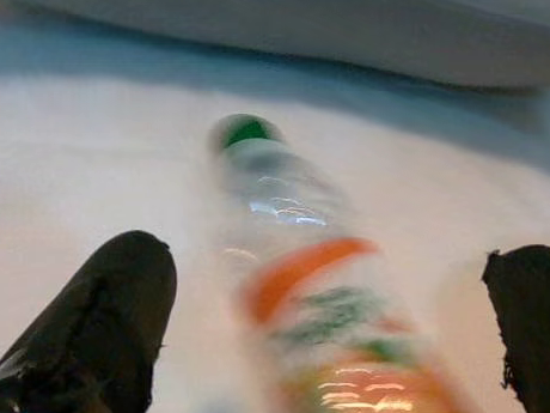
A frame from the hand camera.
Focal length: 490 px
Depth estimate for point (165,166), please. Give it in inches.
Its depth is about 9.6 inches.
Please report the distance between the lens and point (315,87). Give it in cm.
About 27.7 centimetres from the camera.
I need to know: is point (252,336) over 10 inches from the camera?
No
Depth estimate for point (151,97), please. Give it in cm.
The camera is 27.0 centimetres from point (151,97).
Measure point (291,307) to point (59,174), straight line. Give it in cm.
Around 13.8 centimetres.
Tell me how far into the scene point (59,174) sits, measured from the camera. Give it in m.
The depth is 0.244 metres.
